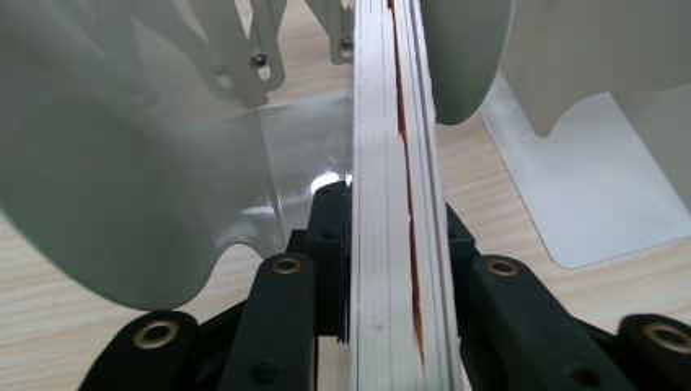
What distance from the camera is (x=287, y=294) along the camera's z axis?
66 millimetres

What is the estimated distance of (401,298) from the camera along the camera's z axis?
0.07 meters

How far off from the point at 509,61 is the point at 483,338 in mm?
181

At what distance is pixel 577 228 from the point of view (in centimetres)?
19.1

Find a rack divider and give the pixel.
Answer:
(123,188)

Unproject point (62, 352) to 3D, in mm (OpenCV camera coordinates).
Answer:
(-139, 77, 173)

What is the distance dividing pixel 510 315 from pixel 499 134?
0.18 m

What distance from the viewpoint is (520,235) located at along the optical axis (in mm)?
191

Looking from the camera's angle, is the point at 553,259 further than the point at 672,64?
Yes

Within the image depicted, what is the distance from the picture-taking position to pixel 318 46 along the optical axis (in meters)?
0.24

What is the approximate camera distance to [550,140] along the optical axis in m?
0.21

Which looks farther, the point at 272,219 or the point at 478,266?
the point at 272,219

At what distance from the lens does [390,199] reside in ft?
0.25

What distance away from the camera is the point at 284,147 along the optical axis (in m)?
0.21

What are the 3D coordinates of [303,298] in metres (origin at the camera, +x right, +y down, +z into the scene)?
(-0.008, 0.019, 0.065)

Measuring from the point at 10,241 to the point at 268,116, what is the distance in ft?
0.52

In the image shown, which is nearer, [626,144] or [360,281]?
[360,281]

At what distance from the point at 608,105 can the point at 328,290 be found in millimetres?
234
